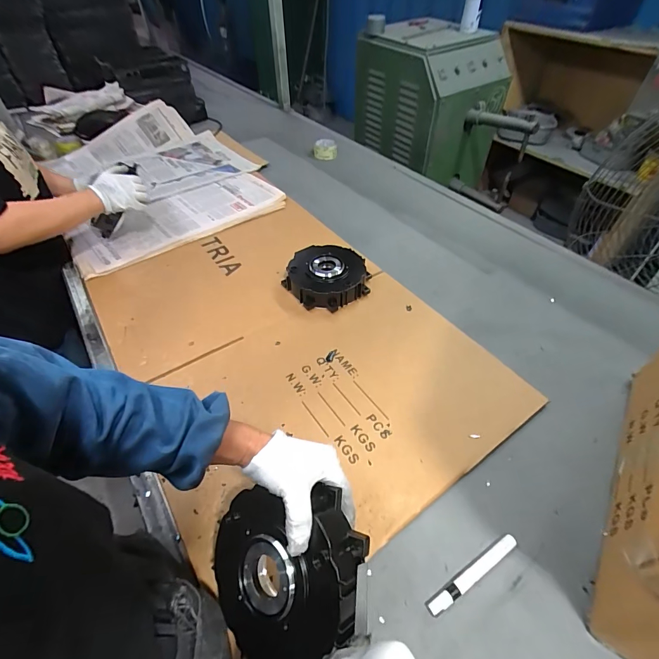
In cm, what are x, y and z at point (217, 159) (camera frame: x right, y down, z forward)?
(-37.0, -55.7, 117.3)

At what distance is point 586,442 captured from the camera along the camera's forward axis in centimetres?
57.5

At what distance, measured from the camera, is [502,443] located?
22.00 inches

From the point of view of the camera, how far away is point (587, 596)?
0.437 metres

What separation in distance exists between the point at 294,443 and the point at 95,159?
1286 mm

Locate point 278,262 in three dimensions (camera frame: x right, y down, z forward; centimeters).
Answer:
(-11.9, -15.6, 83.2)

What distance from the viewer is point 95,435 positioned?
31.1cm

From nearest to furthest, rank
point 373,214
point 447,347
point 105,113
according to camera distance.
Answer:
point 447,347, point 373,214, point 105,113

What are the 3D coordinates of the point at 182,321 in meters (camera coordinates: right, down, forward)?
(-0.301, -0.016, 0.729)

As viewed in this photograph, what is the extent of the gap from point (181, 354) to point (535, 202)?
7.284ft

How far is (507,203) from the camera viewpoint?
2234 mm

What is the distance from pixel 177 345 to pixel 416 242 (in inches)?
24.80

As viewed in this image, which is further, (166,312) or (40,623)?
(166,312)

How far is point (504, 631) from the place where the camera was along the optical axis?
41.7cm

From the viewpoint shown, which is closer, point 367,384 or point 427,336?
point 367,384

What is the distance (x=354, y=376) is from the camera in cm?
64.1

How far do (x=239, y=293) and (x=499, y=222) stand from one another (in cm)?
75.4

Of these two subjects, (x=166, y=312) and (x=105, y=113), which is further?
(x=105, y=113)

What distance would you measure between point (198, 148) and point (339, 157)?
483 millimetres

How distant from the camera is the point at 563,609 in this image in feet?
1.411

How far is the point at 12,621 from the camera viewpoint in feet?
0.486

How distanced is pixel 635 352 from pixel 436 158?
0.978 meters

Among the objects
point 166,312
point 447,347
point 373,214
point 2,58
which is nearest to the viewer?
point 447,347
